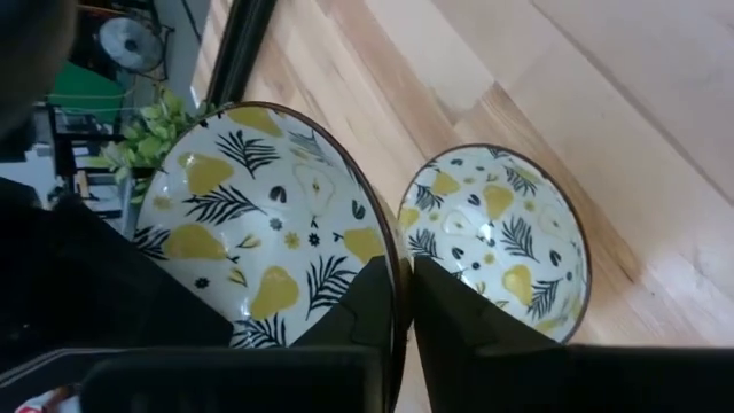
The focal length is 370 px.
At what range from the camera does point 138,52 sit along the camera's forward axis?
12.349 ft

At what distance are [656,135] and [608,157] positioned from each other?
0.94 inches

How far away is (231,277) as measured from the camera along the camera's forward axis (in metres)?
0.158

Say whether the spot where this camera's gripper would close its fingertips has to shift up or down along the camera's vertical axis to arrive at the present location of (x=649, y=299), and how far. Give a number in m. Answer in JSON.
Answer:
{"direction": "down", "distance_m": 0.029}

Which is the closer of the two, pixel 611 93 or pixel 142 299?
pixel 142 299

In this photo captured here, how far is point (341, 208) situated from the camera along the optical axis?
137mm

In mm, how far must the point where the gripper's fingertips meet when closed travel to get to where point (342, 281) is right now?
42

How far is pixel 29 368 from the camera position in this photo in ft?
0.351

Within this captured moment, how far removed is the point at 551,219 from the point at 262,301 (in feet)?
0.552

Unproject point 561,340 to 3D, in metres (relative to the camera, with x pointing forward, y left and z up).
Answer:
(0.180, -0.094, -0.063)

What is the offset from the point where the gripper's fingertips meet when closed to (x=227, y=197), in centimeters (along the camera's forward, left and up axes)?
(4.1, 6.8, 2.4)

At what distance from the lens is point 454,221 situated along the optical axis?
26.2cm

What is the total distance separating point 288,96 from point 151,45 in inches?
167.90

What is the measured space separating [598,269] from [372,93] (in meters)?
0.235

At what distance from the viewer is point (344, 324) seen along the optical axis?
2.58 inches

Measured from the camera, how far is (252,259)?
0.517 ft

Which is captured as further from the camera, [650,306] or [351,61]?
[351,61]

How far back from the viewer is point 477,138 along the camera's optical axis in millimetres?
267

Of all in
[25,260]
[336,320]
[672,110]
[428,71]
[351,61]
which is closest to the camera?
[336,320]

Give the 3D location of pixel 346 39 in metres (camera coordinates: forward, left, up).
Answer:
(0.367, 0.022, 0.169)

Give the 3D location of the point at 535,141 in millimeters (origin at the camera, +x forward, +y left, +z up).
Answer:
(236, -106, 44)

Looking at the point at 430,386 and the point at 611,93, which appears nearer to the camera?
the point at 430,386

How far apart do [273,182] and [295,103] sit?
337 mm

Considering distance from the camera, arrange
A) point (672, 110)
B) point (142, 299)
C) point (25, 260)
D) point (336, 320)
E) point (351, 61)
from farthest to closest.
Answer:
1. point (351, 61)
2. point (672, 110)
3. point (142, 299)
4. point (25, 260)
5. point (336, 320)

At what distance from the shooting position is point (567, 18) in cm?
21.5

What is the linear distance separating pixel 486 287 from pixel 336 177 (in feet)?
0.552

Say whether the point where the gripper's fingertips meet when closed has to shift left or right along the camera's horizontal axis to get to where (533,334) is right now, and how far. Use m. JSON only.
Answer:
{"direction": "right", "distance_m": 0.018}
